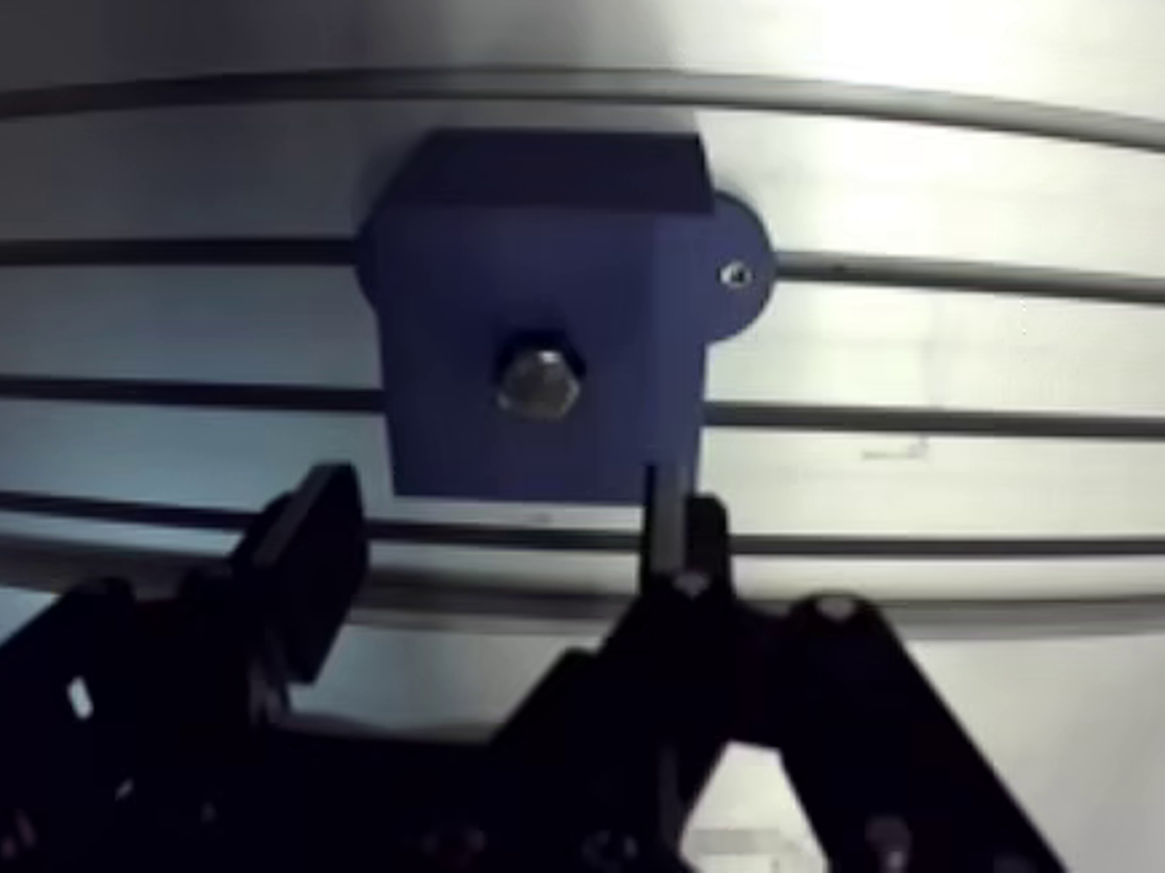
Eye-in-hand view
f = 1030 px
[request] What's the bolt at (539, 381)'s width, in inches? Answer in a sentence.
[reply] Side to side, the width of the bolt at (539, 381) is about 0.7 inches.
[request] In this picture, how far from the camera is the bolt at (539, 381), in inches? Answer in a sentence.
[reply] The bolt at (539, 381) is at a depth of 8.7 inches.
